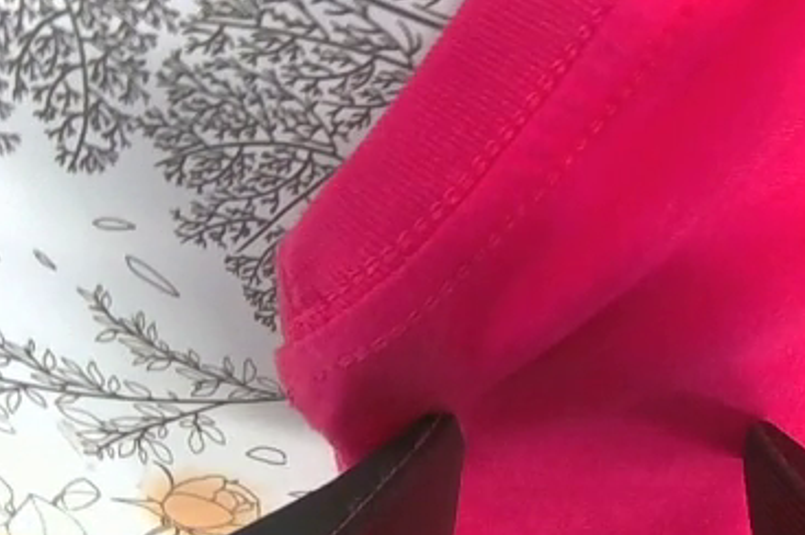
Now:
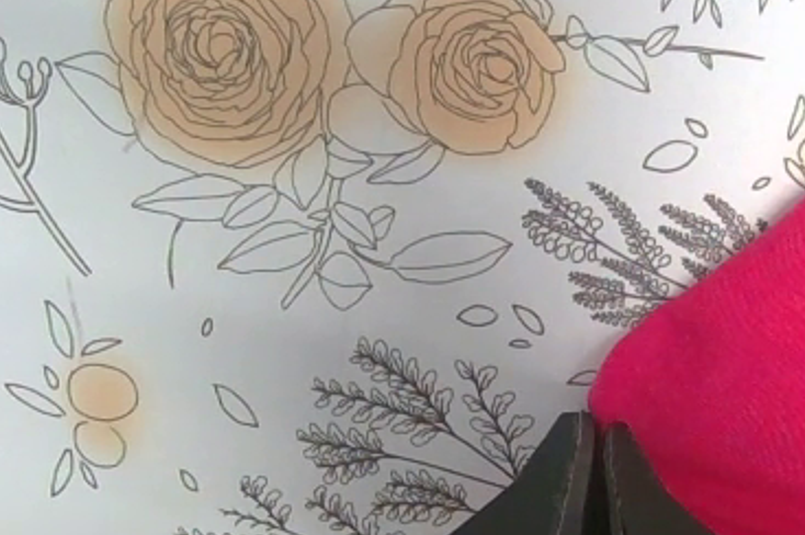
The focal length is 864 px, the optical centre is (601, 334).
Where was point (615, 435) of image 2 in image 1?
on the gripper
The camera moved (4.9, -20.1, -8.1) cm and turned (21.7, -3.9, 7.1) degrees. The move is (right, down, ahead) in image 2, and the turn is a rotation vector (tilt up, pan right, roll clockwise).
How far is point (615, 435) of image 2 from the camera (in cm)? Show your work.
In image 1: it moves with the camera, so can't triangulate
Estimated depth ~ 13.3 cm
